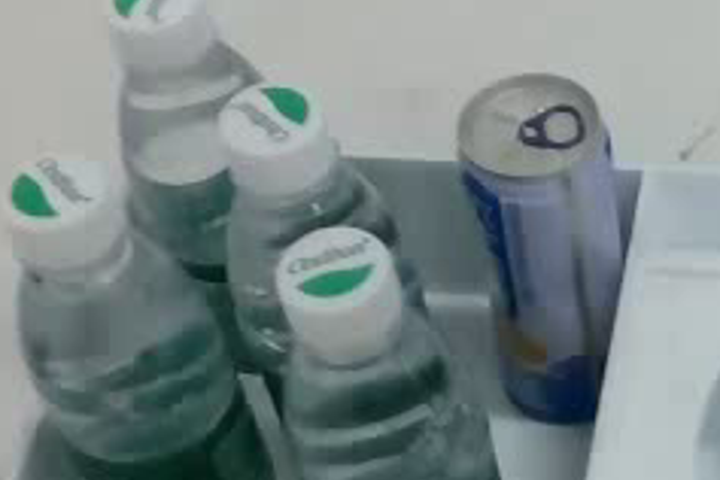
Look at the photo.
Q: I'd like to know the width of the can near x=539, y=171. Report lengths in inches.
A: Somewhere near 1.8 in.
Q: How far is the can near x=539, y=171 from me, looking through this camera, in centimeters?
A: That's 59.1 cm.
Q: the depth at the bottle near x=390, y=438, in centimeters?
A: Maybe 52.3 cm.
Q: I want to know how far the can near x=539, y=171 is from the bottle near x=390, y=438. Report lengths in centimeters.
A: Best guess: 11.7 cm.
